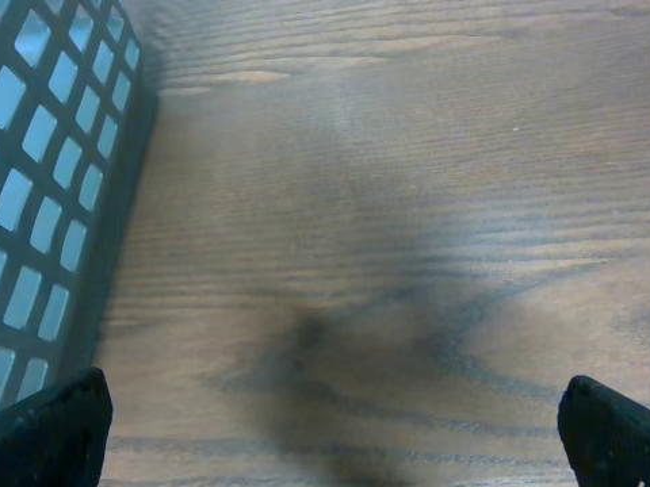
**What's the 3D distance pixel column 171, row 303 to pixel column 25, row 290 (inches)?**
roughly 3 inches

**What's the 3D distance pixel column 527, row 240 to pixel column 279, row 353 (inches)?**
roughly 6 inches

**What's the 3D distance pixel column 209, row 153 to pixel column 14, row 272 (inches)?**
roughly 6 inches

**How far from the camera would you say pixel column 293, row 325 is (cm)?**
25 centimetres, roughly.

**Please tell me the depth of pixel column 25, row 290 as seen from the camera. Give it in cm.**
20 centimetres or so.

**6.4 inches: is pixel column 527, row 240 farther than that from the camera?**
Yes.

